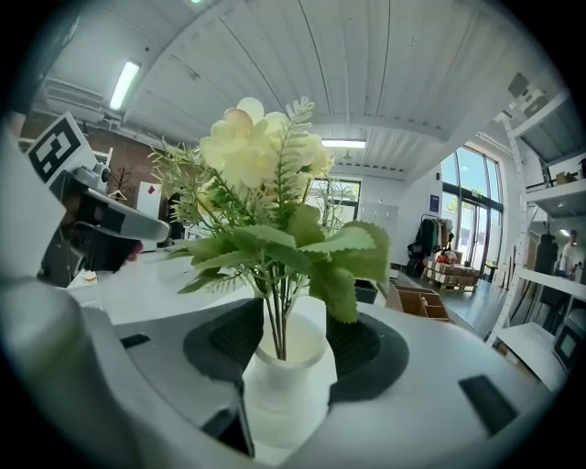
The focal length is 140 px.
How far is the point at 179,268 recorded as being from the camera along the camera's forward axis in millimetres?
2026

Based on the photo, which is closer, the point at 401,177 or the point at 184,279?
the point at 184,279

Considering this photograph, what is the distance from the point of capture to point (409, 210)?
2.896 metres

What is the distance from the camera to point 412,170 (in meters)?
2.535

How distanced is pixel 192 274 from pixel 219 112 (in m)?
2.858

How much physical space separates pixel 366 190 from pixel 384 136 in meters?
1.579

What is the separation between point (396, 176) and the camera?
9.679 ft

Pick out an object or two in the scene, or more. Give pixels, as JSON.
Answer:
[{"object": "thin stems", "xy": [277, 314]}, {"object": "small white vase", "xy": [286, 366]}]

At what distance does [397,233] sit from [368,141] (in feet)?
7.511

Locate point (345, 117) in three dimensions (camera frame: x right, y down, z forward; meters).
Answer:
(0.823, -1.754, 1.670)

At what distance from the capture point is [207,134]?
2.496 meters

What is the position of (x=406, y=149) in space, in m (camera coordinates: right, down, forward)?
(2.292, -1.648, 2.024)

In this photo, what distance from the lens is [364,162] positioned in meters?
3.052

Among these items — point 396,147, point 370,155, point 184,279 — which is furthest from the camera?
point 370,155

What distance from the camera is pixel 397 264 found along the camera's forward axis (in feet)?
9.723

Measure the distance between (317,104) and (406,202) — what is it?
3132mm

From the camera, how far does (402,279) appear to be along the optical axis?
2.545 m

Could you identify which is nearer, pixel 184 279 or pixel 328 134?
pixel 184 279
